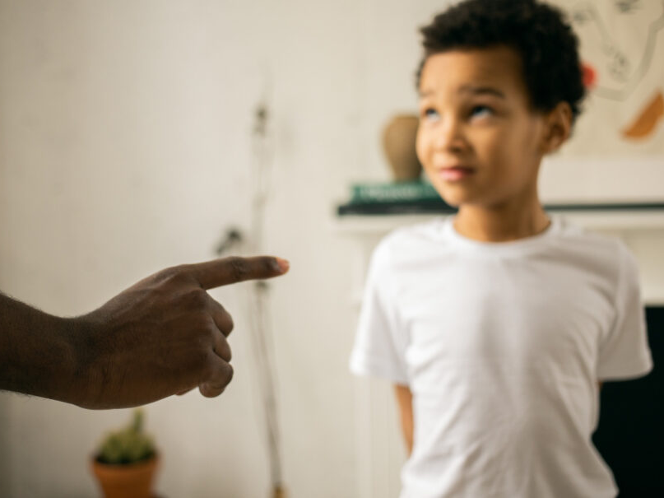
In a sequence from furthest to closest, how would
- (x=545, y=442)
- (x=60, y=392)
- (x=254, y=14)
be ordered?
(x=254, y=14), (x=545, y=442), (x=60, y=392)

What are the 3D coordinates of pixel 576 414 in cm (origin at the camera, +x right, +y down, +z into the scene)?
(34, 23, 78)

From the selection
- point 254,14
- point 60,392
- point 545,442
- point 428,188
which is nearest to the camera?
point 60,392

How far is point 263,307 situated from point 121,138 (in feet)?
2.26

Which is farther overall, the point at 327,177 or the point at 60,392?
the point at 327,177

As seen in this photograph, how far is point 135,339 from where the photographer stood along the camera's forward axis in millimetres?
458

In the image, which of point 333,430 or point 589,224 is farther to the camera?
point 333,430

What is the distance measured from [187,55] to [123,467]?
1193 millimetres

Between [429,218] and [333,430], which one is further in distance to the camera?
[333,430]

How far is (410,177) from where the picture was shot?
1.27 m

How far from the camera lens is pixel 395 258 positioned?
35.5 inches

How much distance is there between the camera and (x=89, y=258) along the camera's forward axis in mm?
1673

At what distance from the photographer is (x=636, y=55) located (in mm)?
1354

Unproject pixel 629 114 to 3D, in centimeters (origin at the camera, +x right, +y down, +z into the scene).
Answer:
(73, -33, 136)

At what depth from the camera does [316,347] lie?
64.2 inches

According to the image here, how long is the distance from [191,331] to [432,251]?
0.49m

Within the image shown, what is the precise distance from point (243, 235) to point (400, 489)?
827mm

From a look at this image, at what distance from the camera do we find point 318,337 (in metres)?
1.63

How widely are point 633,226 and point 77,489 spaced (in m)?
1.78

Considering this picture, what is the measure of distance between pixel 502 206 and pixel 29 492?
1.75 m

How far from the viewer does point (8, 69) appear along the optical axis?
64.7 inches

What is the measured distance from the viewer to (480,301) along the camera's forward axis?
2.68ft

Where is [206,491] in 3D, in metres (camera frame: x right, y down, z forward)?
(-0.40, 0.77, 1.68)
